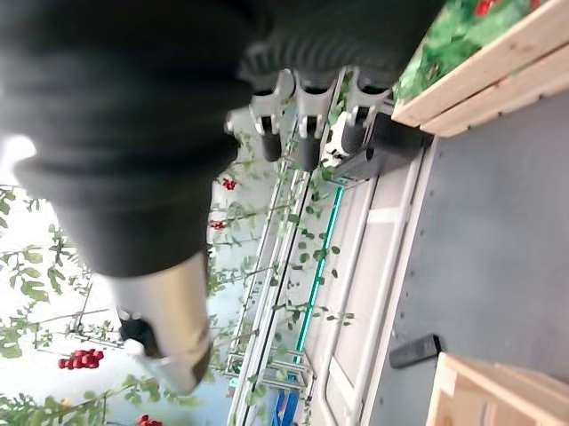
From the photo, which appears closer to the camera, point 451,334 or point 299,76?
point 299,76

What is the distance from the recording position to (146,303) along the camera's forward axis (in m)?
0.10

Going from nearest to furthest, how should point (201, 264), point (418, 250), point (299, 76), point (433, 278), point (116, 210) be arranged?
1. point (116, 210)
2. point (201, 264)
3. point (299, 76)
4. point (433, 278)
5. point (418, 250)

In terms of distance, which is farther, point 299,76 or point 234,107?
point 299,76

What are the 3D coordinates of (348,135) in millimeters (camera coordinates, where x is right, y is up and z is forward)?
(45, 52, 162)

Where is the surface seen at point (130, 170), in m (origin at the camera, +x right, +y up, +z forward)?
(-0.033, 0.013, 0.065)

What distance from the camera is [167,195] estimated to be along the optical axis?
0.07 metres

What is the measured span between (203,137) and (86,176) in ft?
0.09

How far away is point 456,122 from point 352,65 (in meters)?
0.55

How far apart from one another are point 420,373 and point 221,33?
55.0 cm

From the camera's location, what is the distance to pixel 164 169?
6.8 cm

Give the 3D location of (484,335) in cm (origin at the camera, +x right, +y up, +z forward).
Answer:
(28.1, -14.4, 36.7)

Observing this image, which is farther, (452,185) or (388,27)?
(452,185)

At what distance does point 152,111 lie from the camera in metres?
0.06

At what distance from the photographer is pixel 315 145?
0.18 meters

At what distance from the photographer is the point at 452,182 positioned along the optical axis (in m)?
0.52

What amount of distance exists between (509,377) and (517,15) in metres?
0.38

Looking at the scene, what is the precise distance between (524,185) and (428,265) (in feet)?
0.65

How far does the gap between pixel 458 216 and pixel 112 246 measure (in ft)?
1.76

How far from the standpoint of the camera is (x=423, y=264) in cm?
53.0

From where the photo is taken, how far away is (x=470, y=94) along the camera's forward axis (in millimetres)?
421

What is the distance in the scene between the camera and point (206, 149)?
7.3 cm

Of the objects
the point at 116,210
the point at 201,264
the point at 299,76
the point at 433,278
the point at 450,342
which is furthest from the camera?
the point at 433,278
